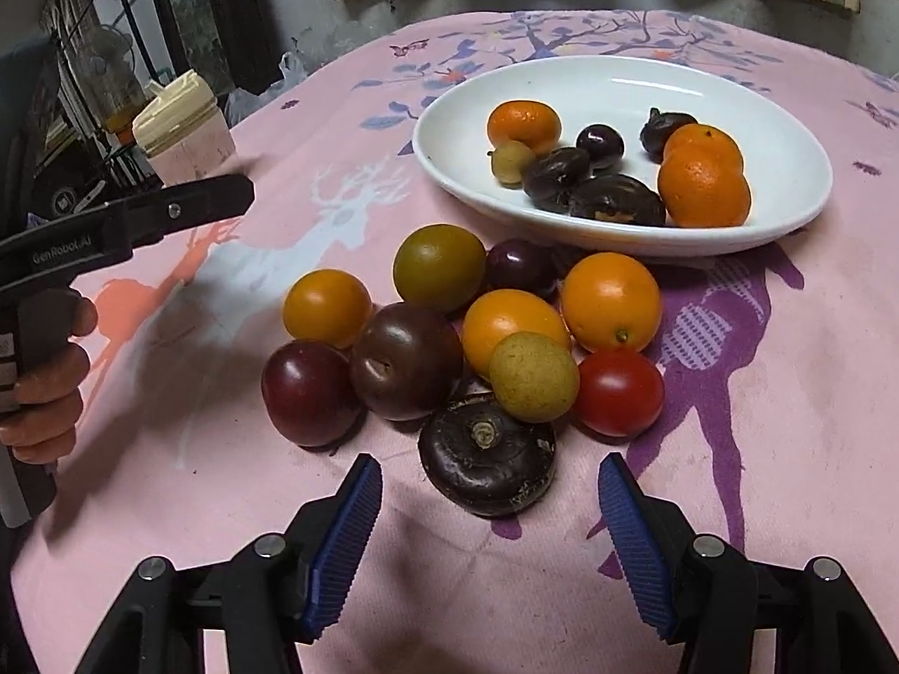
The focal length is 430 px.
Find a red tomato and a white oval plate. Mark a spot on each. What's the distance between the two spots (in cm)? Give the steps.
Red tomato: at (619, 401), depth ~ 12.5 cm
White oval plate: at (615, 91), depth ~ 28.8 cm
Difference in the image plane ~ 23.0 cm
Depth difference = 28.8 - 12.5 = 16.3 cm
Distance = sqrt(difference in the image plane**2 + depth difference**2) = sqrt(23.0**2 + 16.3**2) = 28.2 cm
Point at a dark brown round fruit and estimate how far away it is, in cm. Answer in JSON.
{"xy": [311, 401], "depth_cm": 13.7}
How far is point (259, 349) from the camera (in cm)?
19.3
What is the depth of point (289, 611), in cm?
6.1
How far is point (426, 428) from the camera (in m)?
0.13
